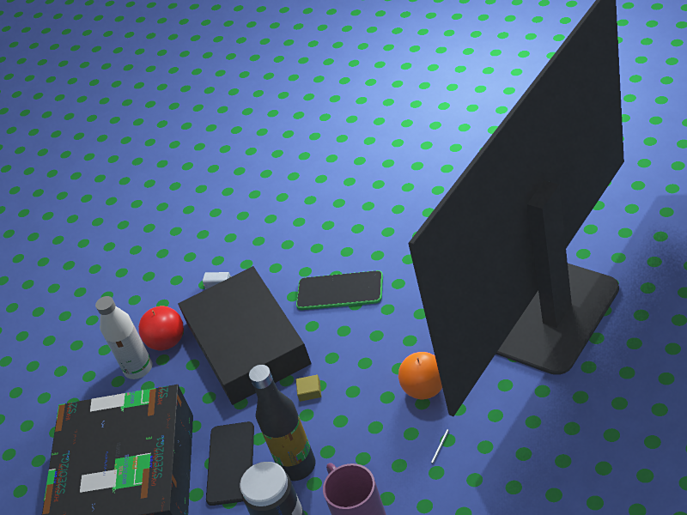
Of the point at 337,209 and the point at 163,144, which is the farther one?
the point at 163,144

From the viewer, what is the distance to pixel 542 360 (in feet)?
6.162

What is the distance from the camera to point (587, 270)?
198.8 centimetres

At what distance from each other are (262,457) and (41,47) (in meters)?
1.405

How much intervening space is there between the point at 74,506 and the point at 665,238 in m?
1.061

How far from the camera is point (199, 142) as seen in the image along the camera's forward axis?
2.463m

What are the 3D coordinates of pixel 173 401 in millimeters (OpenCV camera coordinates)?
(-268, 227, 1875)

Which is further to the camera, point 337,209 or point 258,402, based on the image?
point 337,209

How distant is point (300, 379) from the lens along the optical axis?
1940mm

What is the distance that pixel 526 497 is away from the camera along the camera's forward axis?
1.724 metres

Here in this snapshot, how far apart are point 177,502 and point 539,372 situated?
0.596 meters

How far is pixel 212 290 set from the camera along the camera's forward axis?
6.807ft

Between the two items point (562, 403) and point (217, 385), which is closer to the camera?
point (562, 403)

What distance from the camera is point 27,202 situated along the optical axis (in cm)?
244.2

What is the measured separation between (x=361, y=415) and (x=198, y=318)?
347 millimetres

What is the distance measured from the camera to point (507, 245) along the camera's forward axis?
1.730 meters

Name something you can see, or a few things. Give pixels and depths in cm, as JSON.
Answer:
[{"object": "mug", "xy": [351, 491], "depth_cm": 175.3}, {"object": "bottle", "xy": [123, 339], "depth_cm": 197.1}]

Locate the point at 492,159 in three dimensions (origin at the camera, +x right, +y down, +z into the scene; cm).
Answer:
(20.2, -13.3, 160.6)
